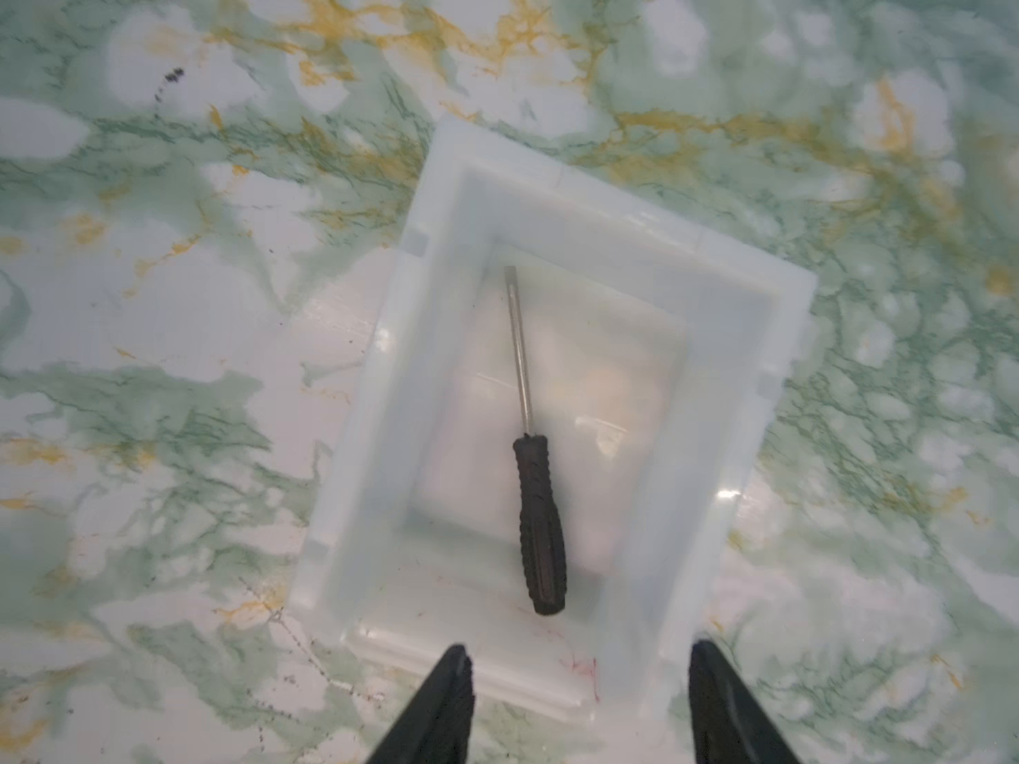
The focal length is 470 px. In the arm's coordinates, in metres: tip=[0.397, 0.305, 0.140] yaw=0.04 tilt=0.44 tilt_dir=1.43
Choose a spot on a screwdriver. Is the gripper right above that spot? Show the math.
Screwdriver: at (536, 504)
Where the gripper would land: (542, 522)
Error right in the picture ≈ -0.003 m
Error up in the picture ≈ 0.007 m
Picture right, in the arm's axes = (cos(yaw), sin(yaw)) = (cos(0.04), sin(0.04)) = (0.999, 0.040)
Picture up, in the arm's axes = (-sin(yaw), cos(yaw)) = (-0.040, 0.999)
Move = error right × picture right + error up × picture up = -0.003 × (0.999, 0.040) + 0.007 × (-0.040, 0.999) = (-0.003, 0.007) m
Target = tip + move = (0.397, 0.305) + (-0.003, 0.007) = (0.394, 0.312) m
Length of the move = √((-0.003)² + 0.007²) = 0.008 m
Lined up (within 0.02 m)? 0.008 < 0.02, so yes
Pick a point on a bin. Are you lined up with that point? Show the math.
Bin: at (359, 445)
Where the gripper would land: (542, 522)
Error right in the picture ≈ -0.053 m
Error up in the picture ≈ 0.039 m
Picture right, in the arm's axes = (cos(yaw), sin(yaw)) = (cos(0.04), sin(0.04)) = (0.999, 0.040)
Picture up, in the arm's axes = (-sin(yaw), cos(yaw)) = (-0.040, 0.999)
Move = error right × picture right + error up × picture up = -0.053 × (0.999, 0.040) + 0.039 × (-0.040, 0.999) = (-0.055, 0.037) m
Target = tip + move = (0.397, 0.305) + (-0.055, 0.037) = (0.342, 0.342) m
Length of the move = √((-0.055)² + 0.037²) = 0.066 m
Lined up (within 0.02 m)? 0.066 ≥ 0.02, so no
